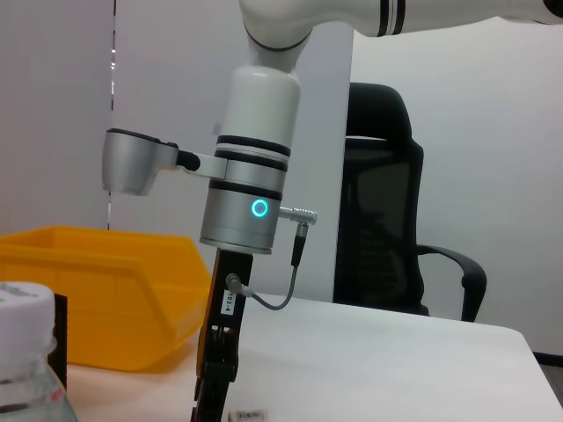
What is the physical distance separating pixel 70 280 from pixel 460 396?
401 mm

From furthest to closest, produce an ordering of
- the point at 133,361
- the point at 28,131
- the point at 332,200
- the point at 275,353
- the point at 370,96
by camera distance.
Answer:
the point at 370,96 > the point at 332,200 > the point at 28,131 > the point at 275,353 > the point at 133,361

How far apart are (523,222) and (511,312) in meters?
0.444

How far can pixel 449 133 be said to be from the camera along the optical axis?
2549 mm

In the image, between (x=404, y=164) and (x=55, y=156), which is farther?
(x=404, y=164)

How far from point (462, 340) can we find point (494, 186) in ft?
6.645

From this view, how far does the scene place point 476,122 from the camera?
8.286 feet

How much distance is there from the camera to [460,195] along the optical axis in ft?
8.432

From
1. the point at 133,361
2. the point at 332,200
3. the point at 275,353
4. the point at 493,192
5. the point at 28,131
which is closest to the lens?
the point at 133,361

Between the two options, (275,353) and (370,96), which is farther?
(370,96)

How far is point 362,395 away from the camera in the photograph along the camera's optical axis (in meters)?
0.522

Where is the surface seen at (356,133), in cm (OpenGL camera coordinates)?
(28.9, 28.4, -190.1)

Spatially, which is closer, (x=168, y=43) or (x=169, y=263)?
(x=169, y=263)

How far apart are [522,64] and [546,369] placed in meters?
1.497

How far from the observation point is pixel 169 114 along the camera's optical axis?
2.971 feet

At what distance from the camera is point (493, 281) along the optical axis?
2.606m

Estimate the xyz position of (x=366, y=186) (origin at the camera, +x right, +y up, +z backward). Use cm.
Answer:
(32.3, 9.3, -189.8)

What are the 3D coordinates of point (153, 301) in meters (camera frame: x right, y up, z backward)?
(-0.117, -0.085, -0.514)

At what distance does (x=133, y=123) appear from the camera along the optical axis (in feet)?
3.013

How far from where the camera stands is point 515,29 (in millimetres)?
2463

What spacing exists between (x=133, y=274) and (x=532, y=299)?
2.513 m

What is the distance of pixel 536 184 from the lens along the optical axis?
2511mm

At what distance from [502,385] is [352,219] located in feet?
4.384
